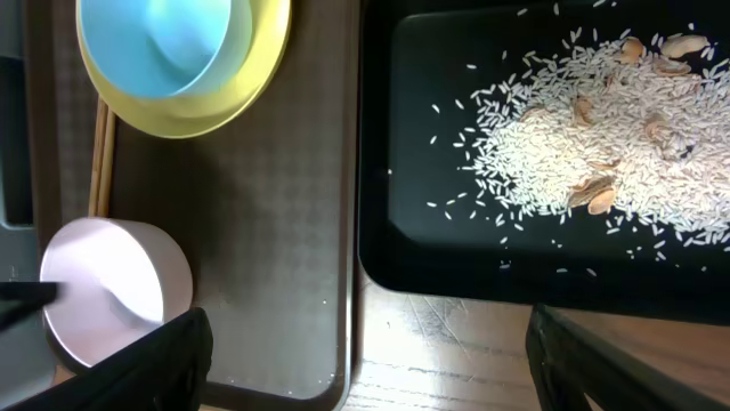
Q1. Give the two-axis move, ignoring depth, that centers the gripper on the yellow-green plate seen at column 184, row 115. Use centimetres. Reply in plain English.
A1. Shift 14.2 cm left and 1.3 cm up.

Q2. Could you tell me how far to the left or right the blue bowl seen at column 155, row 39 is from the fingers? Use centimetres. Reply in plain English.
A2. Looks like 16.6 cm left.

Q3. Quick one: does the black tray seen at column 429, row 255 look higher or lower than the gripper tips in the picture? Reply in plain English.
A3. In the picture, the black tray seen at column 429, row 255 appears higher than the gripper tips.

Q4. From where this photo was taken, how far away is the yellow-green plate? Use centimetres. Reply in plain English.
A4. The depth is 29.2 cm.

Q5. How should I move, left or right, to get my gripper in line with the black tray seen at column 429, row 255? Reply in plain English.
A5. Going by the photo, right.

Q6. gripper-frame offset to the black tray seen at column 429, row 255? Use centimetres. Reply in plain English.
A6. The gripper should go 4.6 cm right, 6.7 cm down and 14.7 cm forward.

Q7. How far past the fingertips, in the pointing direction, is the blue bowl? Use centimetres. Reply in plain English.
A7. Around 24.7 cm forward.

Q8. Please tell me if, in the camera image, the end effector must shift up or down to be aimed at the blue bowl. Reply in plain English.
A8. Should be up.

